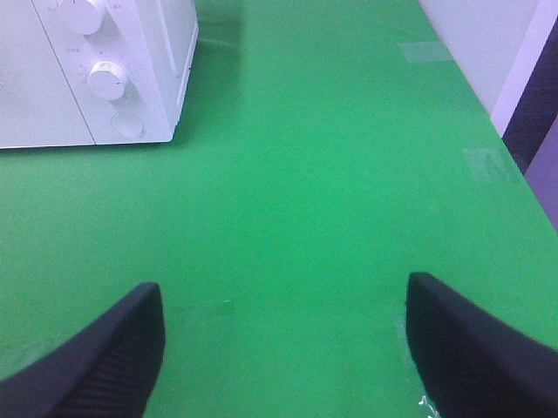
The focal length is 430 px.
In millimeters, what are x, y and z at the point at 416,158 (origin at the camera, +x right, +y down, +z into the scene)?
(164, -43, 525)

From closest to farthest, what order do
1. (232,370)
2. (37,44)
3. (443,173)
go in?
(232,370) < (37,44) < (443,173)

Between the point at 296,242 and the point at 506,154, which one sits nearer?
the point at 296,242

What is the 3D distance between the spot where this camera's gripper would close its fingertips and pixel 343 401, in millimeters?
262

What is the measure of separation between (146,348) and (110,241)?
375 mm

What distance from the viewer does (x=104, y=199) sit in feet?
1.596

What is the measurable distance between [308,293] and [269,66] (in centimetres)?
38.4

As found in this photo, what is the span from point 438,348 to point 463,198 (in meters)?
0.413

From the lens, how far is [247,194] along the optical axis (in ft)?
1.602

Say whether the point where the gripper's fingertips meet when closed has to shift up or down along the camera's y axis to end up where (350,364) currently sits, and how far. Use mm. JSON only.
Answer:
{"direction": "down", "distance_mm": 110}

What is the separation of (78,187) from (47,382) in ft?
1.544

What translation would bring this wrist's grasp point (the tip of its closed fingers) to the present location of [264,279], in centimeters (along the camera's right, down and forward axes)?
(-1.5, 5.0, 29.6)

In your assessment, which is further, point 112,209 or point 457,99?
point 457,99

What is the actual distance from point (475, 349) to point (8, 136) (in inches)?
22.04

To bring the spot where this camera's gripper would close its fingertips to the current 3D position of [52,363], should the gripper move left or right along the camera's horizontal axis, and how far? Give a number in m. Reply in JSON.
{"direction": "left", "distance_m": 0.042}

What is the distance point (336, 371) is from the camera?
14.09 inches

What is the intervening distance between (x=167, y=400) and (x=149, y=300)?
0.283 meters

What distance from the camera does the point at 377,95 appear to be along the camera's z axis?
2.000 ft

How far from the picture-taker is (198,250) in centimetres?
43.9

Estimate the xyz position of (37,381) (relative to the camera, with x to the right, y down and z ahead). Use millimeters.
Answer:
(-40, 31, 73)

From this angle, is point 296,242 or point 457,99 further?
point 457,99

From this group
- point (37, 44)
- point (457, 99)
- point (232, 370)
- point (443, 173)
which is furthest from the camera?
point (457, 99)

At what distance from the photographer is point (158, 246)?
1.451 ft

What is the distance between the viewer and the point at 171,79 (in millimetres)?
525

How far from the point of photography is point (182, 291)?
40.9 centimetres

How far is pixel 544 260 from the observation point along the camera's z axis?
0.425 meters

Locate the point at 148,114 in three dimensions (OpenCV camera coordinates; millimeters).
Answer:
(-147, -89, 491)
